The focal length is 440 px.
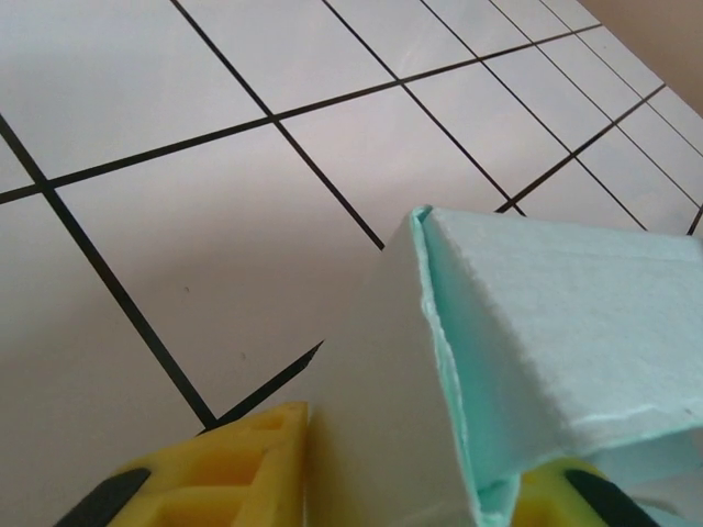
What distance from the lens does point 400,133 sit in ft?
0.791

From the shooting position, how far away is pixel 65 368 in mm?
123

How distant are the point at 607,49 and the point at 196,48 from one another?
0.456 meters

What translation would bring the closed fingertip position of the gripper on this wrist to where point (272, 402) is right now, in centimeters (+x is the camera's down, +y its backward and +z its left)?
(1.0, -4.8, 2.6)

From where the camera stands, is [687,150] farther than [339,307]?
Yes

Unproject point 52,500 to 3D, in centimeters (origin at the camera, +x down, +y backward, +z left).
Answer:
(5.9, -10.8, 7.5)

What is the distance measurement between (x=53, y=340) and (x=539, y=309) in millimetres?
131

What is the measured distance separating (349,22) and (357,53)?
0.031 meters

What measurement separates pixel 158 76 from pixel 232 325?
0.397 feet

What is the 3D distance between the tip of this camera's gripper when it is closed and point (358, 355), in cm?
2.5

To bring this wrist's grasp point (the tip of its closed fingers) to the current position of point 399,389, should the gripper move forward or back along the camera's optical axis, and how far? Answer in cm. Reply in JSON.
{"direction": "back", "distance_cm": 3.2}

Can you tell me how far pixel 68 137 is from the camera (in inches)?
6.24

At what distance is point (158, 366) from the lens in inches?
5.23

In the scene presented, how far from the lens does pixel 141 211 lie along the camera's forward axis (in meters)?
0.156

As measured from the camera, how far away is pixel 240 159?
0.610ft

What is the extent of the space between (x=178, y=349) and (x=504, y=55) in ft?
1.115

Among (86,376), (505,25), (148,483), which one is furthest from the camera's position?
(505,25)

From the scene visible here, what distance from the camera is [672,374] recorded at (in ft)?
0.181

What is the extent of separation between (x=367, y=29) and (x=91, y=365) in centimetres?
25.7

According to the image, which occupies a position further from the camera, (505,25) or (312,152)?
(505,25)

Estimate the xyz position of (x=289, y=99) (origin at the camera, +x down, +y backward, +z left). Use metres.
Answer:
(-0.084, -0.218, 0.030)

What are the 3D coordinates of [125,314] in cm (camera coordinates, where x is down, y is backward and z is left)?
(1.5, -13.6, 7.1)

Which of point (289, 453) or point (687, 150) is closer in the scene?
point (289, 453)

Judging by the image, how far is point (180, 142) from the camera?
17.8cm

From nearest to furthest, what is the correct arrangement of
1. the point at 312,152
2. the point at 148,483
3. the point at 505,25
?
1. the point at 148,483
2. the point at 312,152
3. the point at 505,25

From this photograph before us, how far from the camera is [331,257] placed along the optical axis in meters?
0.180

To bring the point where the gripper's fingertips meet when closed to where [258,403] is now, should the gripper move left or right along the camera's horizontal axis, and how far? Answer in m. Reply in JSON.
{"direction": "left", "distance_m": 0.031}
